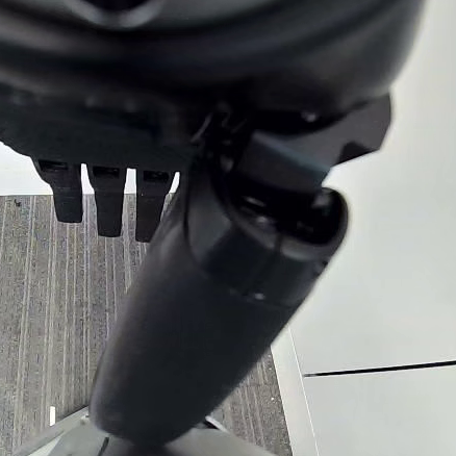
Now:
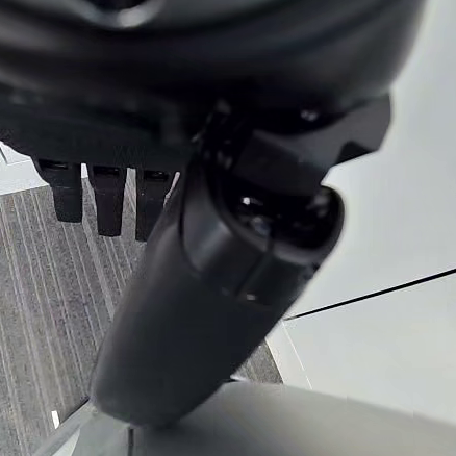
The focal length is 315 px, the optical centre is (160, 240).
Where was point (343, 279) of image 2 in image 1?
[371, 343]
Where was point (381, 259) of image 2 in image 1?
[414, 329]
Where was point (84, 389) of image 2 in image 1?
[86, 393]
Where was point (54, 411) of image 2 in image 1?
[53, 407]
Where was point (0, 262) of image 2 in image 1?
[41, 254]
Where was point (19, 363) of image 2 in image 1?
[33, 352]
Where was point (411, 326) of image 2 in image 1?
[437, 408]
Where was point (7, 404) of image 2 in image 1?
[13, 388]
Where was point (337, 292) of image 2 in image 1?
[363, 356]
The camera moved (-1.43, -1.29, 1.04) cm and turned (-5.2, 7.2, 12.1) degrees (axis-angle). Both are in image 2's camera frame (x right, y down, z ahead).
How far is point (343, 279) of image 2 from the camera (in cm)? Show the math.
Match in image 1: (371, 343)
Lens distortion: small
Without the rotation = (371, 343) rotated by (5.2, -7.2, -12.1) degrees = (327, 268)
Disparity in x = 327 - 343 = -16 px
Pixels from centre = 327 - 160 = 167 px
Depth = (focal length * move right - pixels from centre * move ahead) / disparity = (315 * (-1.43) - 167 * 1.04) / (-16) = (-450.45 - 173.68) / (-16) = -624.13 / (-16) = 39.0 cm
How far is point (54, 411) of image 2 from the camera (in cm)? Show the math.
Match in image 1: (53, 407)
Lens distortion: small
Without the rotation = (53, 407) rotated by (5.2, -7.2, -12.1) degrees = (48, 401)
Disparity in y = 401 - 411 = -10 px
Pixels from centre = 401 - 240 = 161 px
Depth = (focal length * move down - pixels from centre * move ahead) / disparity = (315 * (-1.29) - 161 * 1.04) / (-10) = (-406.35 - 167.44) / (-10) = -573.79 / (-10) = 57.4 cm
